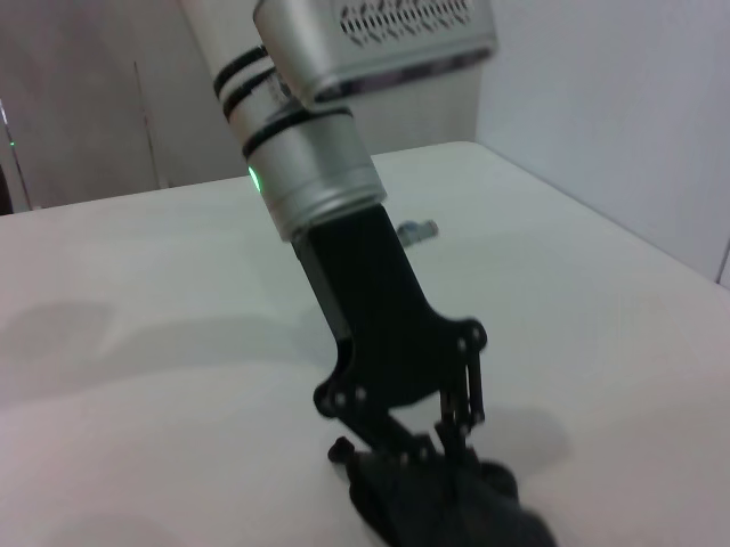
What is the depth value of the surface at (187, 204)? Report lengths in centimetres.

71.6cm

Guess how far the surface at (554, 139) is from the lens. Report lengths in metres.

0.743m

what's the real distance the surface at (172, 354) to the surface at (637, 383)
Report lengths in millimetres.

332mm

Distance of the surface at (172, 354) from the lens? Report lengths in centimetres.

50.6cm

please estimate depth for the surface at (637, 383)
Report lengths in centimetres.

48.7cm

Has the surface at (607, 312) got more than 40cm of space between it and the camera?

Yes

